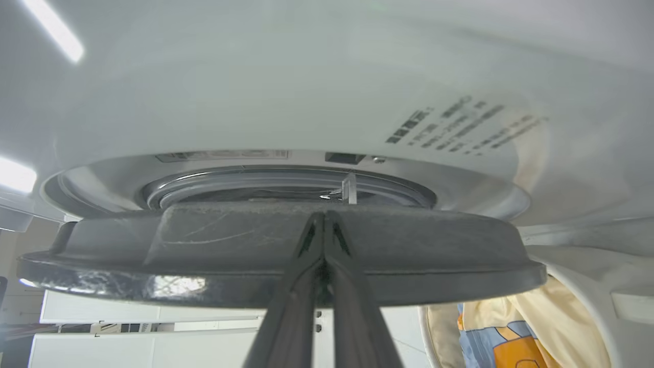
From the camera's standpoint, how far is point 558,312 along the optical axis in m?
0.276

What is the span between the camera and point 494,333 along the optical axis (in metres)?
0.335

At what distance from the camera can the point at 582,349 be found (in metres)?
0.244

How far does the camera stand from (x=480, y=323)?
0.358m

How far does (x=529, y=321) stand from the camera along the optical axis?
0.295m

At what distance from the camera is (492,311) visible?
1.125 feet

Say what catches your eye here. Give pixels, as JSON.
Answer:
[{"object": "door", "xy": [229, 245]}]

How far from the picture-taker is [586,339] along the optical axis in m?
0.243

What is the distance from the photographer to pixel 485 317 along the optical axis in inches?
13.89
